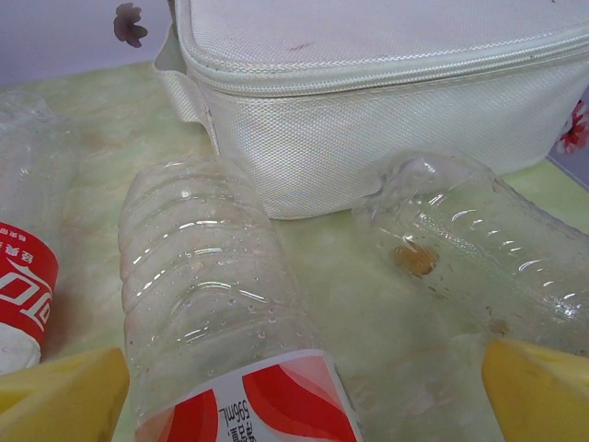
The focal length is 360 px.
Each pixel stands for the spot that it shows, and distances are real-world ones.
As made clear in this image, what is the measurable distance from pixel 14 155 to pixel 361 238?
0.868 feet

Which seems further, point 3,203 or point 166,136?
point 166,136

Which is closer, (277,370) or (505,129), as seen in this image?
(277,370)

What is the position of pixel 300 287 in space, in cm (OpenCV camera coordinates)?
(0.2, 3.4, 18.3)

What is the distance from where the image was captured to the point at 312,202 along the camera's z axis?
203 mm

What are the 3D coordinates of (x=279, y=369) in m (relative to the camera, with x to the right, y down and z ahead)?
(-0.005, 0.040, 0.098)

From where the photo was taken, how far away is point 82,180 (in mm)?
245

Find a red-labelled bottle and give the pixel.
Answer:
(230,331)

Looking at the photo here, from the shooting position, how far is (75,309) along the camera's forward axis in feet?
0.589

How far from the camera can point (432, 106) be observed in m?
0.173

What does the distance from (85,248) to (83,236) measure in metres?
0.010

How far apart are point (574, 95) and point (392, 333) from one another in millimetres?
168

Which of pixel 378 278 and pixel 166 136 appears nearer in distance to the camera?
pixel 378 278

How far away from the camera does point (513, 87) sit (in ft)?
0.583

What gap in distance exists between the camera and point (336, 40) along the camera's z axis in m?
0.163

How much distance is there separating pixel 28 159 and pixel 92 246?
116 millimetres

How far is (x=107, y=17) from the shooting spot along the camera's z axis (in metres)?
0.360

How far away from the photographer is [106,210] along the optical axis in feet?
0.739
